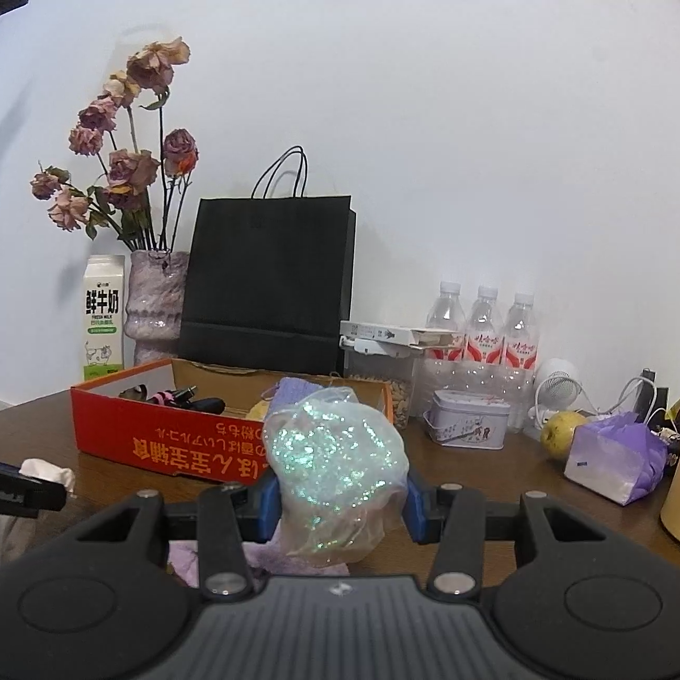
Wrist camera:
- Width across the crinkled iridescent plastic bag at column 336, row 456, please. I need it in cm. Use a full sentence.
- A grasp on the crinkled iridescent plastic bag at column 336, row 456 requires a jaw opening of about 4.1 cm.
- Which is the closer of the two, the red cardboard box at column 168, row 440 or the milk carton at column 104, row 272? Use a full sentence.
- From the camera's viewpoint, the closer of the red cardboard box at column 168, row 440 and the milk carton at column 104, row 272 is the red cardboard box.
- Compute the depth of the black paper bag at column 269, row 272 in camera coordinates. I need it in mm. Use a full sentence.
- The black paper bag at column 269, row 272 lies at roughly 538 mm from the camera.
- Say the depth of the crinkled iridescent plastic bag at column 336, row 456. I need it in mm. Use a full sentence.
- The distance between the lens and the crinkled iridescent plastic bag at column 336, row 456 is 119 mm.
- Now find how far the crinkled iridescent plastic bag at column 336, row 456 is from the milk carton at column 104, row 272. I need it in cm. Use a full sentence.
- In the real scene, the milk carton at column 104, row 272 and the crinkled iridescent plastic bag at column 336, row 456 are separated by 60.7 cm, point to point.
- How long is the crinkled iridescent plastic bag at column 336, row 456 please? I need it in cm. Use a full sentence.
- The span of the crinkled iridescent plastic bag at column 336, row 456 along its longest direction is 6.1 cm.
